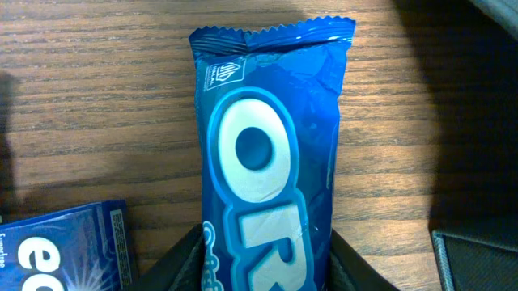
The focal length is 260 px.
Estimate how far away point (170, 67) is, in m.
0.112
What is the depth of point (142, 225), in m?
0.102
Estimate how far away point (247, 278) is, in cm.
7.0
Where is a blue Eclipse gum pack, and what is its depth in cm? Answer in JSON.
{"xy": [65, 247], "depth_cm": 7.8}
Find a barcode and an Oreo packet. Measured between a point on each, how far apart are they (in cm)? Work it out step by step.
Barcode: at (117, 222), depth ≈ 8.8 cm
Oreo packet: at (270, 71), depth ≈ 7.3 cm
Gap in the image plane ≈ 6.9 cm
Depth gap = 8.8 − 7.3 = 1.5 cm
Straight-line distance = √(gap in the image plane² + depth gap²) = √(6.9² + 1.5²) = 7.1 cm
